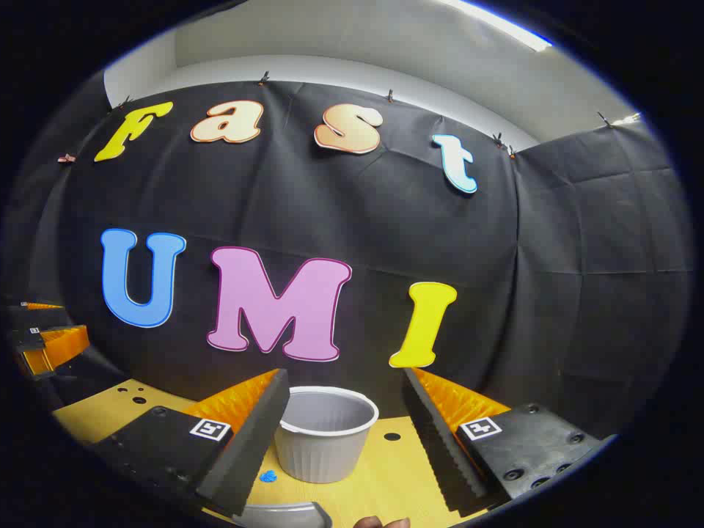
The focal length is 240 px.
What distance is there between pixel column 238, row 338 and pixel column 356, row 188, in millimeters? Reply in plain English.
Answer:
From pixel column 238, row 338 to pixel column 356, row 188 it is 574 millimeters.
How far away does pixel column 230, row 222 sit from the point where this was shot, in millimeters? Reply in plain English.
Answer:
The z-distance from the camera to pixel column 230, row 222 is 558 millimeters.
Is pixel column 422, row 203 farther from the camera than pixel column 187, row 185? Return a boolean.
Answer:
true
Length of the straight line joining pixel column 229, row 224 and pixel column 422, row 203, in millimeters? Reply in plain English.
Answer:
Pixel column 229, row 224 and pixel column 422, row 203 are 567 millimeters apart.
